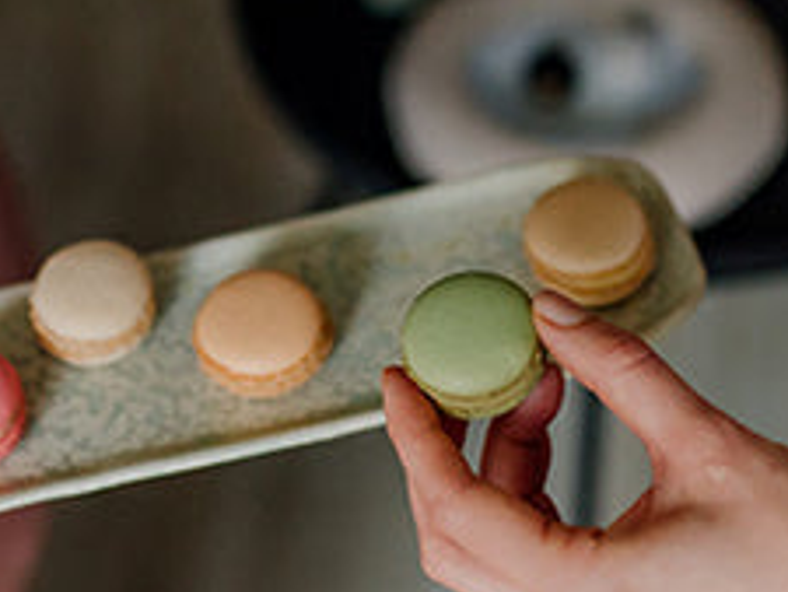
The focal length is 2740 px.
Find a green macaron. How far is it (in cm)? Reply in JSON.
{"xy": [471, 345], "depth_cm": 76.9}
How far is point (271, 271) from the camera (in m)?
0.806
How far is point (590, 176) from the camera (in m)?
0.834
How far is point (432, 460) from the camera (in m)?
0.751
